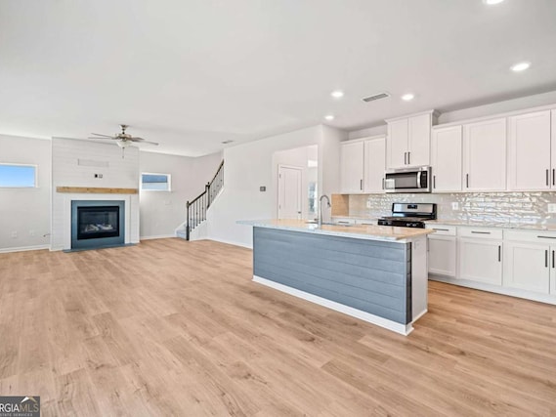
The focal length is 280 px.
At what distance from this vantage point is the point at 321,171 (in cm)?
548

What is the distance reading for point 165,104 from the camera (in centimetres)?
454

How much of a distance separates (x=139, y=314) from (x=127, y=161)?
622cm

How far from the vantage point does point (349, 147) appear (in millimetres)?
5699

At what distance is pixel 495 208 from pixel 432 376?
339 cm

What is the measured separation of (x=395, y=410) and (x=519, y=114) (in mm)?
4161

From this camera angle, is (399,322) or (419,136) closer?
(399,322)

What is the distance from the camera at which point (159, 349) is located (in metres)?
2.45

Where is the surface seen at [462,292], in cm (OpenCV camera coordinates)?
(262, 119, 380)

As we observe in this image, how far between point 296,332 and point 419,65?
317 cm

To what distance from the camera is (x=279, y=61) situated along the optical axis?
3.04 m

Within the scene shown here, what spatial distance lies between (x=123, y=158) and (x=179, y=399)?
7737mm

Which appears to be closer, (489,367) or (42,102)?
(489,367)

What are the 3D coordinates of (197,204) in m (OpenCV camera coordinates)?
(-2.77, -0.14, 9.77)

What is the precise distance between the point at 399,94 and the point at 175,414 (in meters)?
4.29

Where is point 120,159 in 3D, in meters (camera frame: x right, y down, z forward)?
(-4.43, -1.38, 8.04)

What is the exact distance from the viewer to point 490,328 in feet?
8.90

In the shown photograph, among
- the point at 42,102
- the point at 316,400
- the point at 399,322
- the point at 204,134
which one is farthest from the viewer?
the point at 204,134

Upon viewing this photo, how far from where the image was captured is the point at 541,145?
3.52 meters

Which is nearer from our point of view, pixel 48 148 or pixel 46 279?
pixel 46 279

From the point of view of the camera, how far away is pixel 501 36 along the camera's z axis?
2441 millimetres

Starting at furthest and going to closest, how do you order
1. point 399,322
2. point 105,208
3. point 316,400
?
point 105,208, point 399,322, point 316,400

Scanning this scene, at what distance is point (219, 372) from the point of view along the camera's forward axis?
6.90 ft
